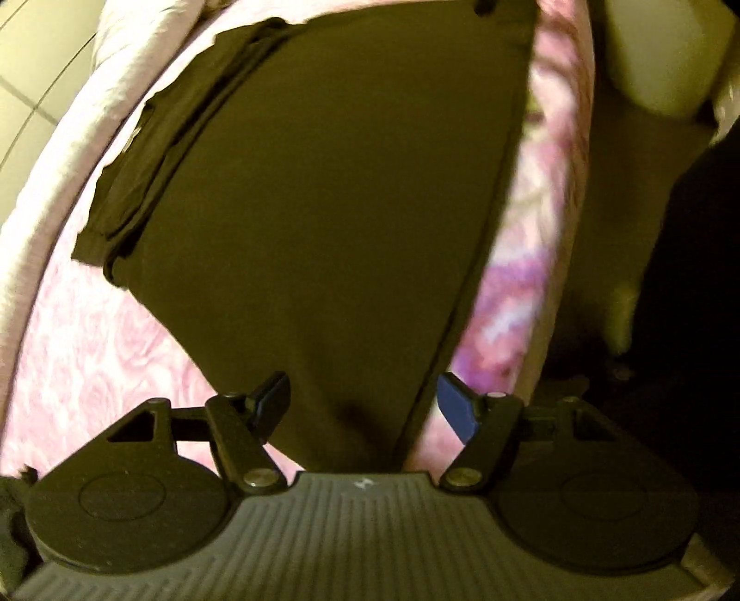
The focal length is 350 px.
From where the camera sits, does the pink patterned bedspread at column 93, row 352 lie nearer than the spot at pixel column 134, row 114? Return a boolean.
true
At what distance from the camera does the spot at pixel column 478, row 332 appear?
approx. 15.3 centimetres
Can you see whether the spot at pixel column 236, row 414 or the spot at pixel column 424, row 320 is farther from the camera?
the spot at pixel column 424, row 320
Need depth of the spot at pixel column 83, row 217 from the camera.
approx. 45.9 centimetres
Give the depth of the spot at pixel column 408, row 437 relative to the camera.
approx. 14.4 centimetres
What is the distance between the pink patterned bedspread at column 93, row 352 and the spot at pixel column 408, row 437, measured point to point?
approx. 36.0 centimetres
